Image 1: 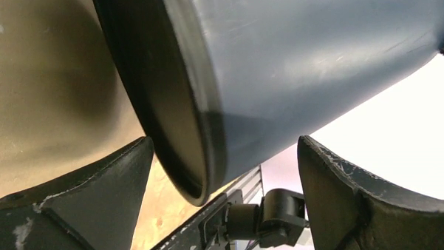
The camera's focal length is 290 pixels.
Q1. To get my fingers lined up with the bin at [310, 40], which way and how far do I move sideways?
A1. About 4.4cm to the right.

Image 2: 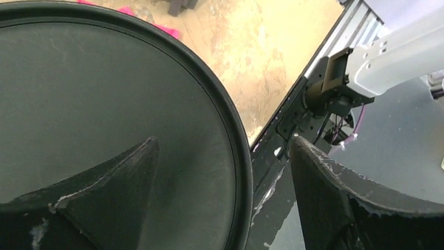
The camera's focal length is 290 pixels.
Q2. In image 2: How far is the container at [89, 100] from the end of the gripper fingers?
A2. The fingertips are 10.3cm from the container at [89, 100].

